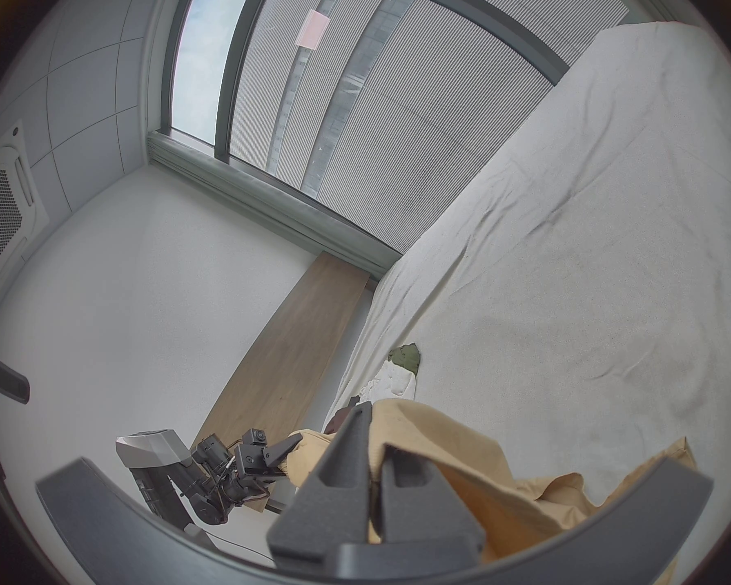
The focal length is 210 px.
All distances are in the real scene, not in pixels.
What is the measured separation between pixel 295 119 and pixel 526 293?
1.464 m

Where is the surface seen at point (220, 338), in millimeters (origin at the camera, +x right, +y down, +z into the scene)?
(-756, 239, 966)

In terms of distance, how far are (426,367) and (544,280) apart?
0.308m

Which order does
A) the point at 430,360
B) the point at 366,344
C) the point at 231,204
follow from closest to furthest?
the point at 430,360 → the point at 366,344 → the point at 231,204

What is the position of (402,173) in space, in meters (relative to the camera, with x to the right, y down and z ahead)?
(0.204, -0.680, 1.099)

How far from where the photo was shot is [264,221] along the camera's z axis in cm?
144.4

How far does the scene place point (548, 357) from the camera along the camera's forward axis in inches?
8.29

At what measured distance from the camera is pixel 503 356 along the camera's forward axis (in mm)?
284

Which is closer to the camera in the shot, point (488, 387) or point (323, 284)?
point (488, 387)

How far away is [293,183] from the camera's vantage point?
1.373 metres

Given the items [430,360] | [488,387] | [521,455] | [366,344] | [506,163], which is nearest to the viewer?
[521,455]

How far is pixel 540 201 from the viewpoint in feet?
1.149

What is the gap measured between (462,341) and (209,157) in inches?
75.17

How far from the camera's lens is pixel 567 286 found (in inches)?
8.90

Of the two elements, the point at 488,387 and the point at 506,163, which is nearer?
the point at 488,387

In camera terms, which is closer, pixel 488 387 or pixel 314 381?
pixel 488 387

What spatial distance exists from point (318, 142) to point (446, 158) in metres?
0.759

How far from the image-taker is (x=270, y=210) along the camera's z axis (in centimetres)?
132.6

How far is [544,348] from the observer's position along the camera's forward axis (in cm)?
22.2

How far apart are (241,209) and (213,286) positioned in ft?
2.234

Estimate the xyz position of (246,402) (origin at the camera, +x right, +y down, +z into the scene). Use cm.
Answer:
(-54.5, 49.7, 82.3)

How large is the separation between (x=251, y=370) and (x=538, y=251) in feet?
3.748

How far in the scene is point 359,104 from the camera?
2.953 feet
